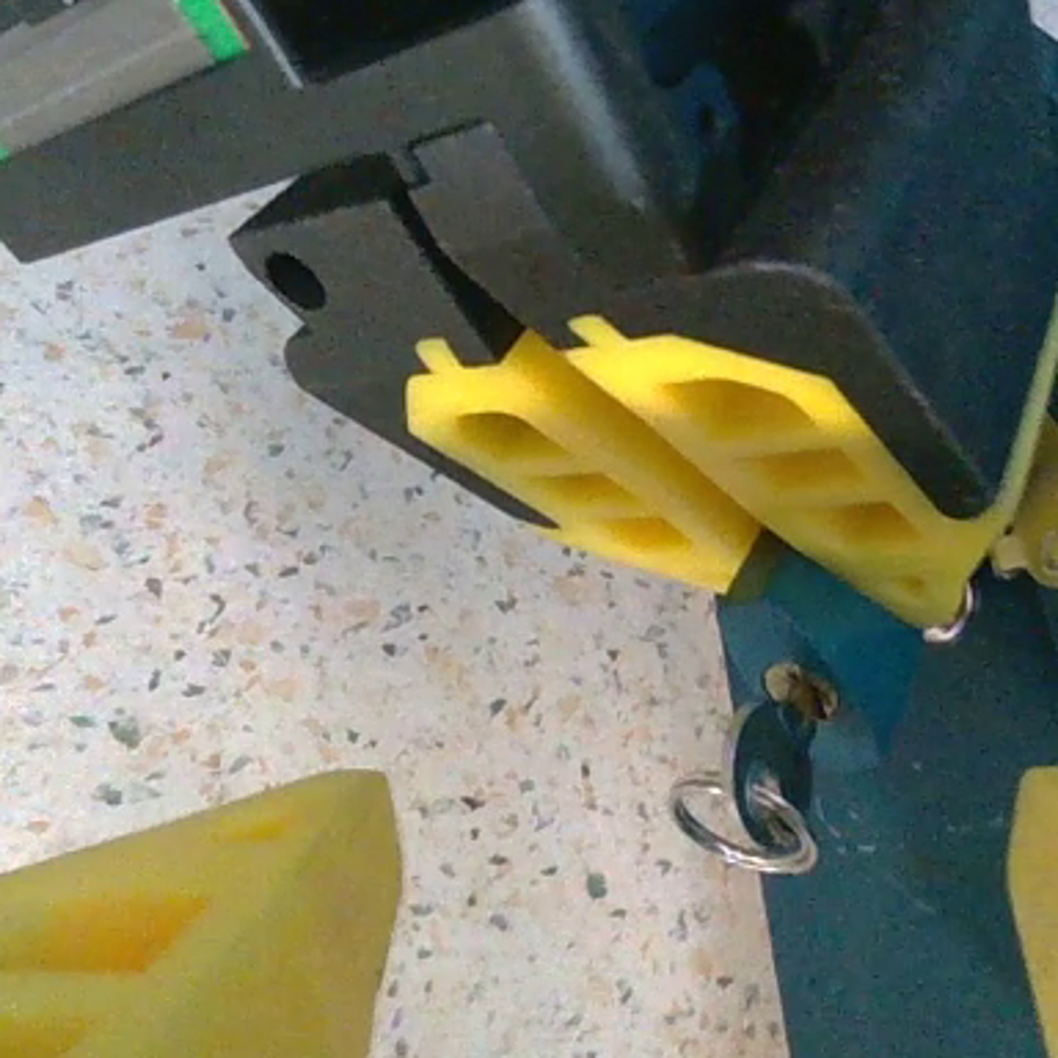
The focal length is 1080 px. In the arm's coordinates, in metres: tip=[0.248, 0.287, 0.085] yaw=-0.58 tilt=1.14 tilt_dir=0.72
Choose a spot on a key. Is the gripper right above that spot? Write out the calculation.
Key: pixel (772, 750)
Spot straight below the gripper: (424, 952)
Gap right in the image ≈ 0.010 m
Gap up in the image ≈ 0.010 m
Image right, in the arm's axes = (cos(yaw), sin(yaw)) = (cos(-0.58), sin(-0.58)) = (0.836, -0.548)
Image up, in the arm's axes = (-sin(yaw), cos(yaw)) = (0.548, 0.836)
Move = gap right × image right + gap up × image up = 0.010 × (0.836, -0.548) + 0.010 × (0.548, 0.836) = (0.014, 0.003) m
New position = tip + move = (0.248, 0.287) + (0.014, 0.003) = (0.262, 0.290) m
Distance to move = √(0.014² + 0.003²) = 0.014 m
Lined up (within 0.02 m)? 0.014 < 0.02, so yes
